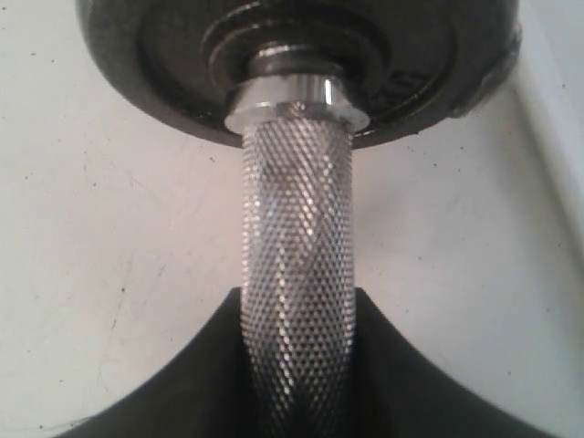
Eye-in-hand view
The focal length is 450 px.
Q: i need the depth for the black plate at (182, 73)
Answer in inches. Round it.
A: 4 inches
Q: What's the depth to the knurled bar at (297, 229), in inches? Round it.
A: 3 inches
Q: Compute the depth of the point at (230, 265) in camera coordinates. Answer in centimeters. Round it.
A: 14 centimeters
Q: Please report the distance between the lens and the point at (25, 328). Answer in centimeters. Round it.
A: 14 centimeters
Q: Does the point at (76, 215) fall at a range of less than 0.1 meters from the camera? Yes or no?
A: no
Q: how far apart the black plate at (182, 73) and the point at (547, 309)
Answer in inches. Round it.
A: 5 inches
